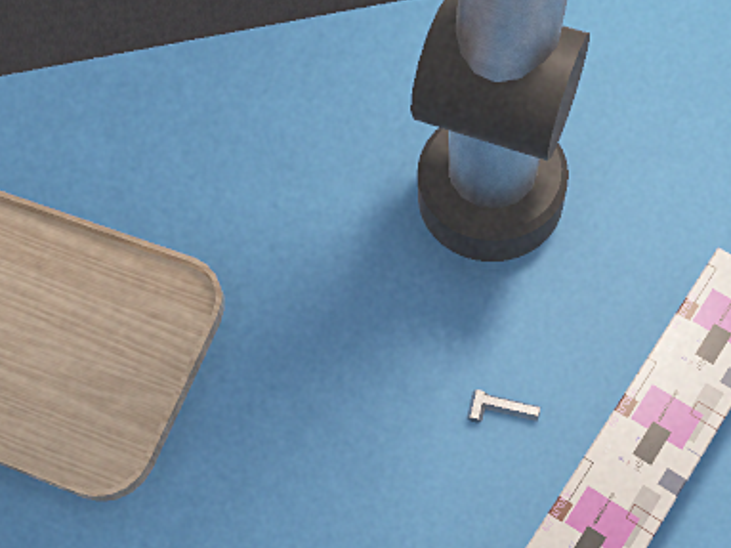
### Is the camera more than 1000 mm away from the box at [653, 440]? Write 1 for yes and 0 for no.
0

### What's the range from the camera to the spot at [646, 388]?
606 mm

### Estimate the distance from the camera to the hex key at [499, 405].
637 mm

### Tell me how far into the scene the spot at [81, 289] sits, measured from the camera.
681 mm

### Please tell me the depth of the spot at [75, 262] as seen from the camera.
688 mm

